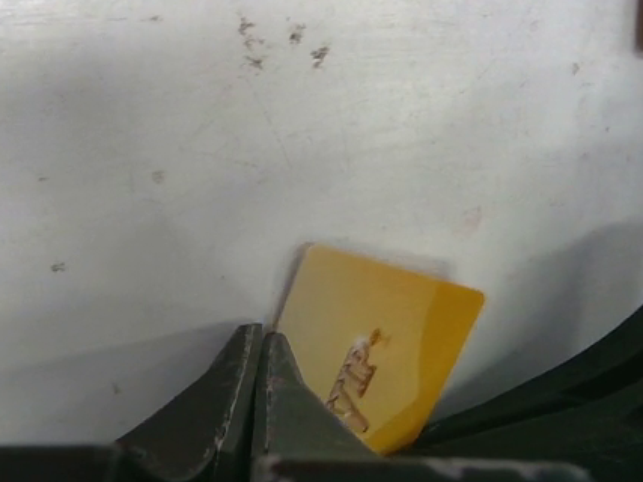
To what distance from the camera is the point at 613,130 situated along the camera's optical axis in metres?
0.189

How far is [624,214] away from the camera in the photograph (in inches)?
7.96

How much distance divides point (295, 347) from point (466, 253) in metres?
0.059

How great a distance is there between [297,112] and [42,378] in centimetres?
8.4

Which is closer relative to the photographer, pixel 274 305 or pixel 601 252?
pixel 274 305

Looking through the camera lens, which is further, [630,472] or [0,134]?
[630,472]

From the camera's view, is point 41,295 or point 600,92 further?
point 600,92

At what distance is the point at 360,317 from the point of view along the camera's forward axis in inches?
6.11

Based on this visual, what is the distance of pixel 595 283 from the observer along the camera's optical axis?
0.206m

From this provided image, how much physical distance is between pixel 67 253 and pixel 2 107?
32 mm

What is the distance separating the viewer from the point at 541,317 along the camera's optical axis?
0.198 m

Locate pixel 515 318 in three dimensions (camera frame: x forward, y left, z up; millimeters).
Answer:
(193, -62, -25)

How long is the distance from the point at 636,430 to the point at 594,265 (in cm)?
7.4

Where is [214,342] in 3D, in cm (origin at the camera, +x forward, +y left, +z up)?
(14.4, 2.6, -2.5)

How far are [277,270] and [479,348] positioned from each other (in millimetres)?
78

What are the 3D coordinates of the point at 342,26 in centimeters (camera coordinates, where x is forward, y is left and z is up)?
(13.8, -0.5, 4.9)

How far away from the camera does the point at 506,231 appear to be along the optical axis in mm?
180

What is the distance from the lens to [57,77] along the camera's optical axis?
113 millimetres

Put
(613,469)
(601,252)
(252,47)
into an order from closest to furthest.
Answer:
(252,47), (613,469), (601,252)

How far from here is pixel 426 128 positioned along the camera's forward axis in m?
0.157

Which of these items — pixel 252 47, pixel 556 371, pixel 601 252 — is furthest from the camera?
pixel 601 252

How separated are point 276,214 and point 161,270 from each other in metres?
0.030

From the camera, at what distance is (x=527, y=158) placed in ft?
0.576
